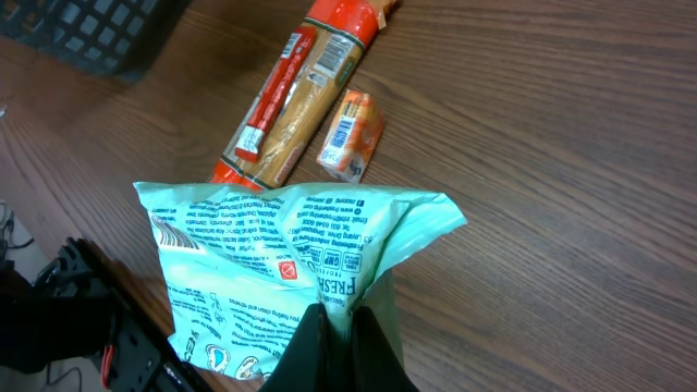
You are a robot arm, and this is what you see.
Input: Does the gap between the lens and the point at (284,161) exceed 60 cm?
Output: no
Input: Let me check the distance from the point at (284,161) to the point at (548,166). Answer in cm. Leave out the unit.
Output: 24.3
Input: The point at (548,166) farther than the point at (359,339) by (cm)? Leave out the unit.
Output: 21.6
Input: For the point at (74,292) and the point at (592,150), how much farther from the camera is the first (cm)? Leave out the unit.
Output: 14.5
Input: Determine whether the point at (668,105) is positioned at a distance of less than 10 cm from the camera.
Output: no
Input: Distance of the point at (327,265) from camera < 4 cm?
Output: no
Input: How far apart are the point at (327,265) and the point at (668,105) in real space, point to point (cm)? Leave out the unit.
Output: 32.1
